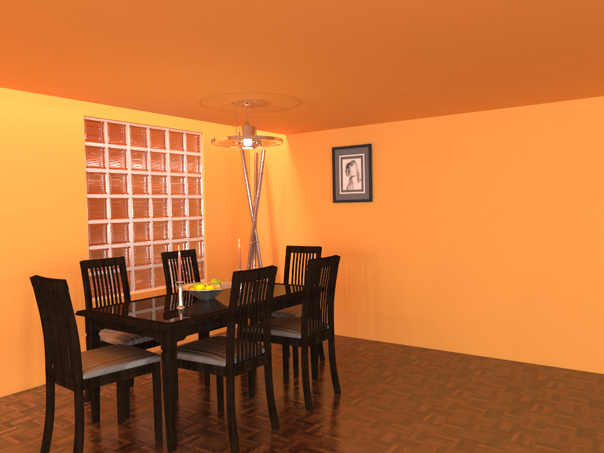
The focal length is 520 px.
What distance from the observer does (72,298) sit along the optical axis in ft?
11.2

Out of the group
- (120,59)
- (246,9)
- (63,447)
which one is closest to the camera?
(246,9)

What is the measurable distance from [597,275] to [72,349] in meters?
2.99

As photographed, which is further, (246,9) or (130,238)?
(130,238)

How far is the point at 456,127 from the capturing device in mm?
3721

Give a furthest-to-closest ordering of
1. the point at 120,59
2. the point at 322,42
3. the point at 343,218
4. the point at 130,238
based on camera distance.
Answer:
the point at 343,218 > the point at 130,238 > the point at 120,59 > the point at 322,42

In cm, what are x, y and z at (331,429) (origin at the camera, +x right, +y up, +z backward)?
(14, -98, -253)

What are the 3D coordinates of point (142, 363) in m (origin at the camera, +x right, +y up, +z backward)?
(-0.72, -0.62, -2.36)

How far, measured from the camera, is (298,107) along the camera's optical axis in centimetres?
335

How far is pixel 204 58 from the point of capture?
2213 mm

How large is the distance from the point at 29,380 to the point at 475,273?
2995 millimetres

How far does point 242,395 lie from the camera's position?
301 centimetres

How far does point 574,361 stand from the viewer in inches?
132

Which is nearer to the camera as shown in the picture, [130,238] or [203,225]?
[130,238]

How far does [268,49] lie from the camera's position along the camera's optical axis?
2116mm

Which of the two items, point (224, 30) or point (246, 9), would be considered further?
point (224, 30)

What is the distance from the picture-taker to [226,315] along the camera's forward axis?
2.54 metres

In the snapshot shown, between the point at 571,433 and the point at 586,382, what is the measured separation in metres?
0.81

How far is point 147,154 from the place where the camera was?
155 inches

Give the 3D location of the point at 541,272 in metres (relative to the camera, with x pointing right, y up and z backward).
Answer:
(1.58, -0.30, -3.44)

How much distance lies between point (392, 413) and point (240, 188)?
264 cm

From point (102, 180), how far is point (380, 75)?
210 centimetres

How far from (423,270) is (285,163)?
1546mm
